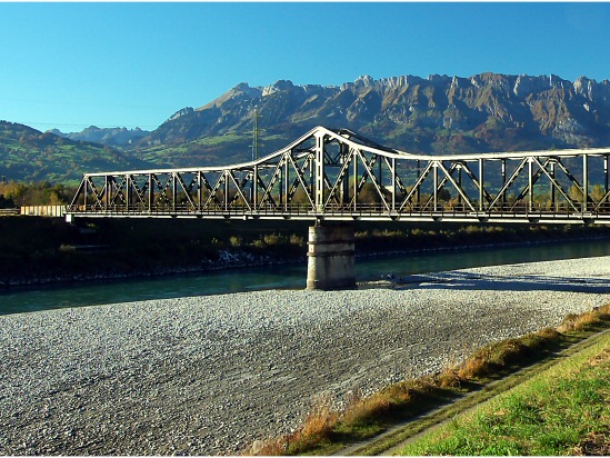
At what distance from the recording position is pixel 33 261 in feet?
222

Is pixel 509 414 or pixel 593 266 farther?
pixel 593 266

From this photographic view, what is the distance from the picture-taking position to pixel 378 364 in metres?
23.2

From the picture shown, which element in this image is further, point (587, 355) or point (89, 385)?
point (89, 385)

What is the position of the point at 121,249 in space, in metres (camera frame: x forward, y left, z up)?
(76.66, 21.98, -2.50)

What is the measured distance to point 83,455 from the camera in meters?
15.9

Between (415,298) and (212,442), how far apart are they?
2726 centimetres

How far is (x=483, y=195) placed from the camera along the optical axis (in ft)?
152

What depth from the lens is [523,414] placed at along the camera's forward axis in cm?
1146

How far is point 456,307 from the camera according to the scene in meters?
36.8

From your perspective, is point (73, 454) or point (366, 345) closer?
point (73, 454)

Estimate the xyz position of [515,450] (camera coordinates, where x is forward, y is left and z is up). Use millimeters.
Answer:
(9795, -3532, -3740)

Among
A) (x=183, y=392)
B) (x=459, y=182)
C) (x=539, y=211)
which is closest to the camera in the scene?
(x=183, y=392)

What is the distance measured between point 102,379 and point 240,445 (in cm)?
892

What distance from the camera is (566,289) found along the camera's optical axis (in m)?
44.6

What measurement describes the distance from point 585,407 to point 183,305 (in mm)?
33791

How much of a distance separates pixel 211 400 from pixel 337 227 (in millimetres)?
36509

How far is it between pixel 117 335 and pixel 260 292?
18.3 meters

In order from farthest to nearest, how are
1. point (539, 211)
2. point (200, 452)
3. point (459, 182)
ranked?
point (459, 182) > point (539, 211) > point (200, 452)

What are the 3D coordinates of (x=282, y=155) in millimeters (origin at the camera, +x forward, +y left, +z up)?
(66707, 2295, 8078)

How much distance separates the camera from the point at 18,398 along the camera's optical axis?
20.8m

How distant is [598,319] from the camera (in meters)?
26.2

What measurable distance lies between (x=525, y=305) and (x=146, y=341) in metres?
22.6
